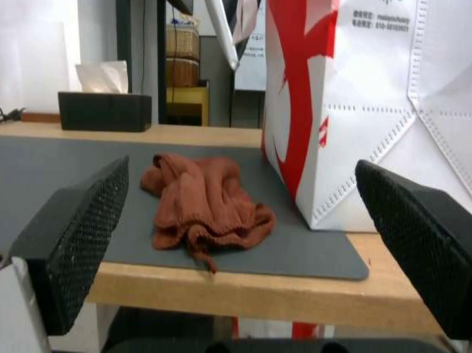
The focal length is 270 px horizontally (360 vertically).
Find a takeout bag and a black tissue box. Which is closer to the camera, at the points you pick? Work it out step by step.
Takeout bag: at (376, 33), depth ≈ 26.3 cm
Black tissue box: at (84, 111), depth ≈ 76.7 cm
Compare the depths: 26.3 < 76.7
Answer: takeout bag
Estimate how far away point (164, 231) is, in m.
0.275
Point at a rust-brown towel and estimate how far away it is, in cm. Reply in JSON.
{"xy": [207, 211], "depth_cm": 26.2}
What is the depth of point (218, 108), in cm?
272.9
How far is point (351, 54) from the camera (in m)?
0.264
